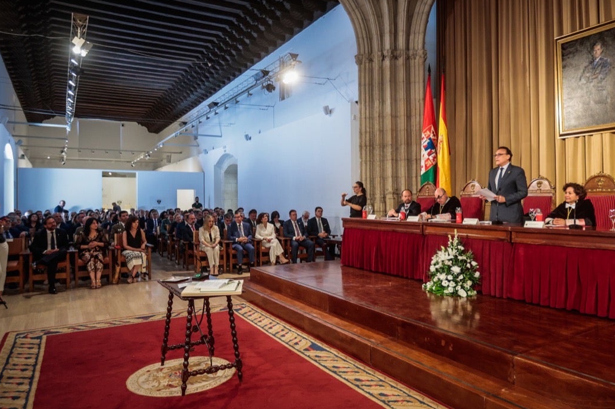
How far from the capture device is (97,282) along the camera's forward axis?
7.27m

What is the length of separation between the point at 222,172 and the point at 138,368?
1570 cm

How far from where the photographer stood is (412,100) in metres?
7.84

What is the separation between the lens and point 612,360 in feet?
7.63

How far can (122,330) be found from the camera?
4.67 m

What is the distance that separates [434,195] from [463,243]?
231 cm

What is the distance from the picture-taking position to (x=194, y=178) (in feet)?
68.8

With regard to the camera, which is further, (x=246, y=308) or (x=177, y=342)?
(x=246, y=308)

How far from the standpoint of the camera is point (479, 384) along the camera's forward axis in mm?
2526

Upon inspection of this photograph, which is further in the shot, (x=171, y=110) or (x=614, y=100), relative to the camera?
(x=171, y=110)

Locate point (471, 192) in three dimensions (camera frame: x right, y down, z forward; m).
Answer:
(2.04, -0.15, 5.43)

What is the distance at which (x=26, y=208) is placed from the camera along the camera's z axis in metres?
18.6

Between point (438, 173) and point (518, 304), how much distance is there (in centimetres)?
398

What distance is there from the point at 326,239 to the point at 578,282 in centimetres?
597

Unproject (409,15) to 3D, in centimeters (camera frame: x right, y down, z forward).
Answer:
(183, -336, 782)

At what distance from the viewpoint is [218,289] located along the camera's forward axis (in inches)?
123

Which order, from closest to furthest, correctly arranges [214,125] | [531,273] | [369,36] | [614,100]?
[531,273]
[614,100]
[369,36]
[214,125]

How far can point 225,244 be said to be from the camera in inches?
325

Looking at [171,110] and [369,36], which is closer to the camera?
[369,36]

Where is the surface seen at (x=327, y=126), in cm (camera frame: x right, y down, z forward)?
(49, -179, 1033)

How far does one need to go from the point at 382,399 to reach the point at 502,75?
5.49 metres

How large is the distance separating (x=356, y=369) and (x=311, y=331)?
1.00 m

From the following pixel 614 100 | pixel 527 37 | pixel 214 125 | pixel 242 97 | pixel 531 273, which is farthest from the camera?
pixel 214 125
